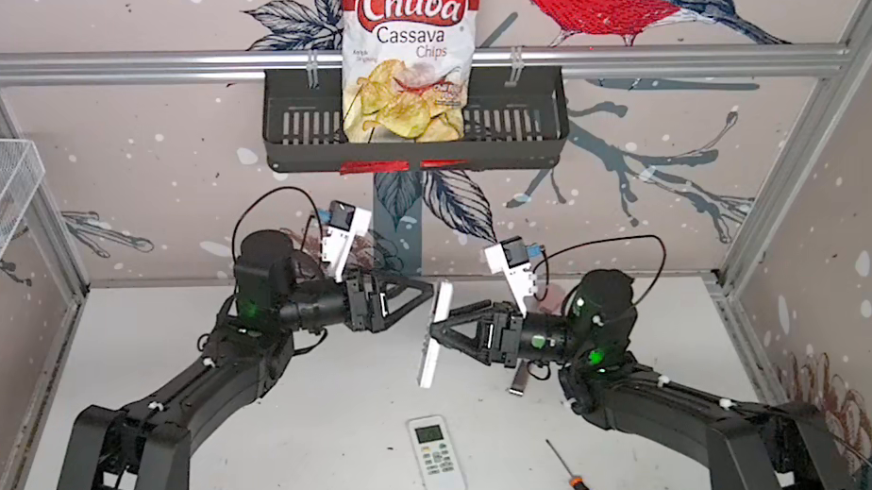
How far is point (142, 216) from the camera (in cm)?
117.6
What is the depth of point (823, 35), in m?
0.932
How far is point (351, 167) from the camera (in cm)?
92.0
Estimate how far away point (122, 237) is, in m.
1.206
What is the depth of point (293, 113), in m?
0.965
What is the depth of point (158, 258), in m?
1.241
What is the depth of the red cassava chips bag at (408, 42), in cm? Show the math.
Edges: (342, 42), (475, 42)
Real size ≈ 16.9 cm
Apparent size = 475 − 342 = 133 px
Focal length ≈ 690 px
Distance from the camera = focal length × real size ÷ apparent size = 690 × 16.9 ÷ 133 = 87.7 cm
